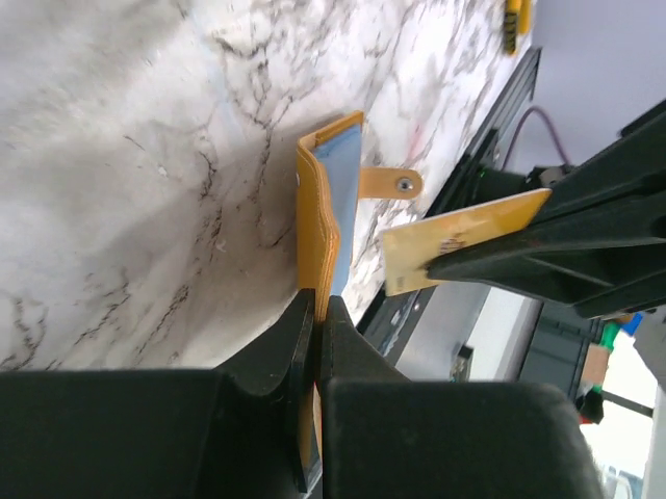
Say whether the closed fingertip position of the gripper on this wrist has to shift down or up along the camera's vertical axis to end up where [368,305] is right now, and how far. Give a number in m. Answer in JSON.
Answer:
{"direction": "down", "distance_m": 0.026}

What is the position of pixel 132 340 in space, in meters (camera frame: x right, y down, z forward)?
(-0.078, 0.033, 0.154)

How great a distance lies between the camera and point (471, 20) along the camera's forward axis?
36.9 cm

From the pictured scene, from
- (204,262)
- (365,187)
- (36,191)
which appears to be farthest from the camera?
(365,187)

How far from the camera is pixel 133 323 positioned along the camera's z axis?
0.153m

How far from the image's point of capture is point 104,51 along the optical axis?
0.381 ft

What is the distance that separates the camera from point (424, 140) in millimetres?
353

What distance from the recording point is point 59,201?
0.118 meters

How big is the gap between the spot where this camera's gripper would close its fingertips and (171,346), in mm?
71

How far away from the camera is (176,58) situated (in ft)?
0.446

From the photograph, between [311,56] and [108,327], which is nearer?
[108,327]

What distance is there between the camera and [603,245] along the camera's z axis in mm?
143

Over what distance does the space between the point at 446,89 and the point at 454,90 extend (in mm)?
22

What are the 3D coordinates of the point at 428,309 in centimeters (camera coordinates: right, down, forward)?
(12.2, 7.3, 54.0)

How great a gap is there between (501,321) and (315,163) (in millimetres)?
2638

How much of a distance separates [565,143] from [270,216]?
72.7 cm

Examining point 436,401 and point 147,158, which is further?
point 147,158

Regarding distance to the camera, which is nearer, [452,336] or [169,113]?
[169,113]

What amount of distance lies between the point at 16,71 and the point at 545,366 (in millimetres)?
2755

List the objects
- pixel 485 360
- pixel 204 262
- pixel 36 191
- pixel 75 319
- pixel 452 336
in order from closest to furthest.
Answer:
1. pixel 36 191
2. pixel 75 319
3. pixel 204 262
4. pixel 452 336
5. pixel 485 360

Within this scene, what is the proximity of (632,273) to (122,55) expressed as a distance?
202mm

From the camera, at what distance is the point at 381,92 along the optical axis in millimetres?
263

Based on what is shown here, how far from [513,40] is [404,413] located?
0.569m

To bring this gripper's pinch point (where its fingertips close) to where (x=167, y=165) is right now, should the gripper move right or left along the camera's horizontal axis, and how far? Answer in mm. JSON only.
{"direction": "left", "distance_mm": 54}

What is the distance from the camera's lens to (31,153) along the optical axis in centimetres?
10.9

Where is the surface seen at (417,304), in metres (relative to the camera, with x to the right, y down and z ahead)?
(0.096, 0.058, 0.476)

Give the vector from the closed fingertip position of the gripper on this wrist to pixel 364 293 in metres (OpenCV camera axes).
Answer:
(0.030, 0.014, 0.190)
